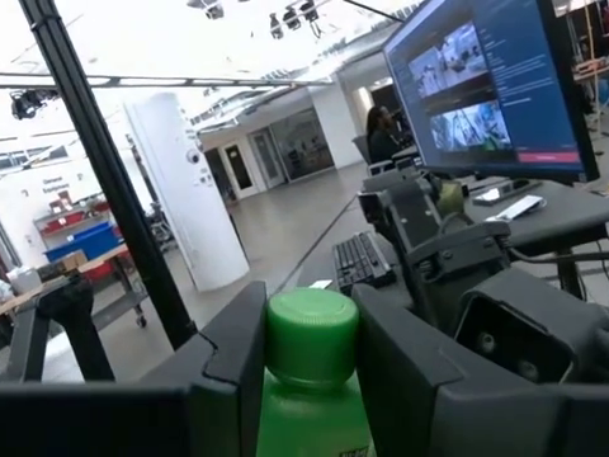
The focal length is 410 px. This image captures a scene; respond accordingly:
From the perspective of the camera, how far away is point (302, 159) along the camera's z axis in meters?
6.08

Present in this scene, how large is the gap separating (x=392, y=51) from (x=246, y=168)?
16.152ft

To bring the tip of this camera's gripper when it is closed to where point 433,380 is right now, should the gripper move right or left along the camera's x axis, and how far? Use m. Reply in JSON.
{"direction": "right", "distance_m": 0.017}

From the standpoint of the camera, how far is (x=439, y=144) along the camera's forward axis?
1207 mm

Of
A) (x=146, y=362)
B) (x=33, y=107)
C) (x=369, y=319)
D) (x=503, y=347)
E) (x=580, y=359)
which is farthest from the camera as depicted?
(x=33, y=107)

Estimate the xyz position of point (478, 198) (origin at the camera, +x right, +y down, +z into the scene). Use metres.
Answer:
(0.513, -0.088, 1.257)

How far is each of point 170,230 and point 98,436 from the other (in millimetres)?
5142

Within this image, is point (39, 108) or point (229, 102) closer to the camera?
point (39, 108)

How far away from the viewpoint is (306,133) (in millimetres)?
6026

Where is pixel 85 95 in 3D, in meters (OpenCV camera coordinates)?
(-0.296, -0.179, 0.529)

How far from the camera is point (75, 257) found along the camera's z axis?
3574 millimetres

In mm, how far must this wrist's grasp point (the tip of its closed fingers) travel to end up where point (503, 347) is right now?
114

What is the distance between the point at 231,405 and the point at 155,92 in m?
5.20

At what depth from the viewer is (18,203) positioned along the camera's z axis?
470.3 centimetres

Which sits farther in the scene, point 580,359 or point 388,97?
point 388,97

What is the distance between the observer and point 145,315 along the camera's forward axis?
15.378 ft

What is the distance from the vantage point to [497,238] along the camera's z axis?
11.07 inches

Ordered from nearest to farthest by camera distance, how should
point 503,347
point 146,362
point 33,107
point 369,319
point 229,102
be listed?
point 369,319
point 503,347
point 146,362
point 33,107
point 229,102

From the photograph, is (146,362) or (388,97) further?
(388,97)

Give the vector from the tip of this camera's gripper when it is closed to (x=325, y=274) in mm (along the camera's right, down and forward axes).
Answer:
(61, 126, 1187)

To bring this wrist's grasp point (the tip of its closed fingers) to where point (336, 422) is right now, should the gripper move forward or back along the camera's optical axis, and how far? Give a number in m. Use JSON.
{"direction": "back", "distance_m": 0.020}

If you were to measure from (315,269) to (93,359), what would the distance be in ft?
2.59

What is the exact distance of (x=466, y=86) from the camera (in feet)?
3.06

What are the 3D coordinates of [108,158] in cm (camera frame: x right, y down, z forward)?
(-27.3, -9.8, 54.8)

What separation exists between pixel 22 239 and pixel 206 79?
120.18 inches

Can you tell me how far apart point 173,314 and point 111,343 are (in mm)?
4401

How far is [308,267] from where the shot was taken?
1.44 meters
